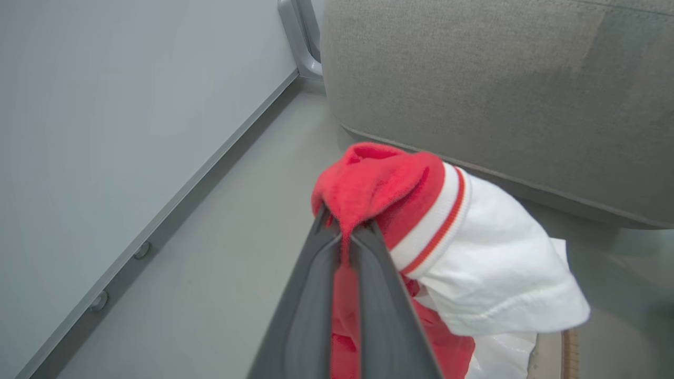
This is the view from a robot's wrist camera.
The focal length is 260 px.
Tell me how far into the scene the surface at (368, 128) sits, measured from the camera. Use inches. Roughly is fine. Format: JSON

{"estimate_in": 17}

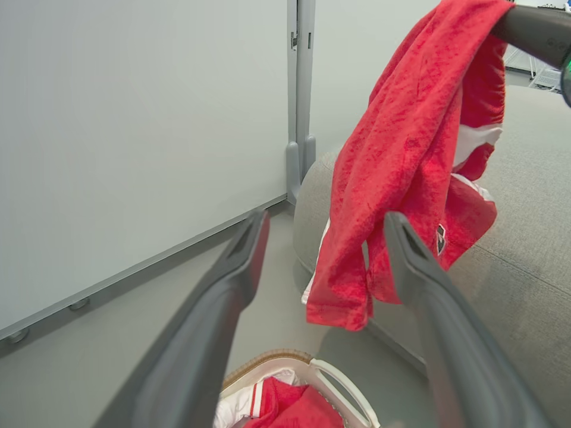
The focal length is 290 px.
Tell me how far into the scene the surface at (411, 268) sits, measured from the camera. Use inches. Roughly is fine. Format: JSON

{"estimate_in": 3}

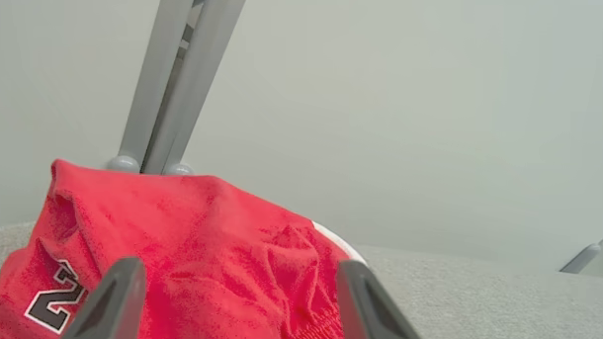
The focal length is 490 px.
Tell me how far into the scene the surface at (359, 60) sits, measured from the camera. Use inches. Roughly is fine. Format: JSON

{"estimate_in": 24}

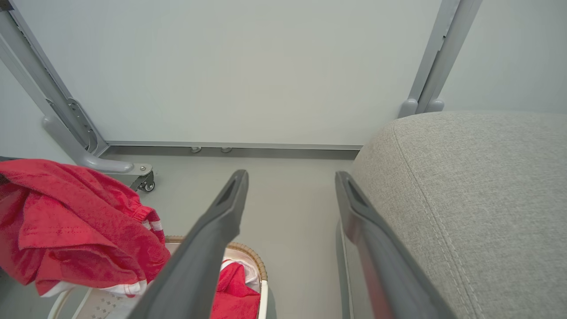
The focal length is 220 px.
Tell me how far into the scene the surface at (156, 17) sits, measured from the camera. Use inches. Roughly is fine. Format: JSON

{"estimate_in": 19}

